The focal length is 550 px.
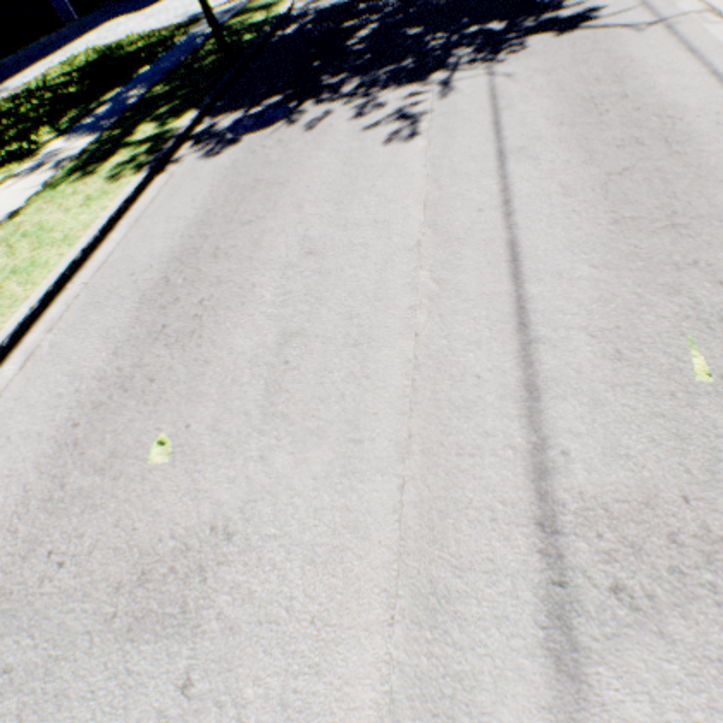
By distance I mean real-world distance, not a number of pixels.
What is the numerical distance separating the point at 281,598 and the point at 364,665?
2.09 ft

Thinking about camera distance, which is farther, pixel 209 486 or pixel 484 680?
pixel 209 486

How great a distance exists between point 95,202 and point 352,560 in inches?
282

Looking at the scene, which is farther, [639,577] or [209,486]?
[209,486]

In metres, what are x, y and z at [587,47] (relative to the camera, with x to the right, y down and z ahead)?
(3.43, -4.77, 7.57)

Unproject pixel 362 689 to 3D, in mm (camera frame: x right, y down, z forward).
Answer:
(28, 1575, 2872)

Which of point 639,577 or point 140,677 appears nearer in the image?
point 639,577

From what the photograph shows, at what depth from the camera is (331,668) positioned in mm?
2991

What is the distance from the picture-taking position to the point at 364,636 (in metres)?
3.04

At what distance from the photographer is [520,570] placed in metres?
2.97

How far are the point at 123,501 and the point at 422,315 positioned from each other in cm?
258

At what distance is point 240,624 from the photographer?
3.33 meters

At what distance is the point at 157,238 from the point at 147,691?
208 inches

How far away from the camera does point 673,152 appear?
5.09 metres

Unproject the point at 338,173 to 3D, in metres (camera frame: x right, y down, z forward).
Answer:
(-0.28, -2.44, 6.97)

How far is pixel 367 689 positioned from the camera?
286 cm

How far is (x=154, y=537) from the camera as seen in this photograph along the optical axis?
3946mm

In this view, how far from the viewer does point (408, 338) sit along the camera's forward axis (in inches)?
175

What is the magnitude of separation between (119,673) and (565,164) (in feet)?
18.3

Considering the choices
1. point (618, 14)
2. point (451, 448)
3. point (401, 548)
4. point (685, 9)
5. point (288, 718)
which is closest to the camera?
point (288, 718)

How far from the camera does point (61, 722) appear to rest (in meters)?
3.31

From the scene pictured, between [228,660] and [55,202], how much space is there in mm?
7910

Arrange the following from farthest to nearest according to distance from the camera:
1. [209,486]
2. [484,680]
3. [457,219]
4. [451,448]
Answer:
[457,219]
[209,486]
[451,448]
[484,680]
